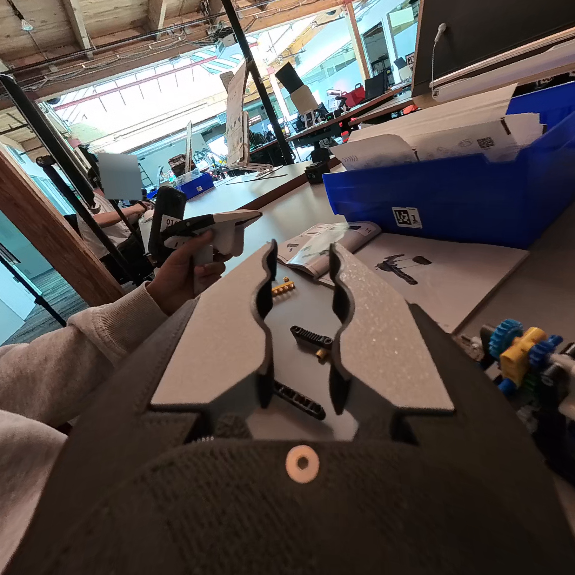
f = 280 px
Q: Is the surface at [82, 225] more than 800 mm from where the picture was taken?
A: Yep.
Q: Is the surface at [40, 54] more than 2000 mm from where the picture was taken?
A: Yep.
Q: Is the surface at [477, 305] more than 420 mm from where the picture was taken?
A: Nope.
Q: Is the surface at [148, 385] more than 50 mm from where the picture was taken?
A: Yep.
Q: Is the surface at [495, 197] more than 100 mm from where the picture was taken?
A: Yep.
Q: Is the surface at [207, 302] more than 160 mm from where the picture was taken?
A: Nope.
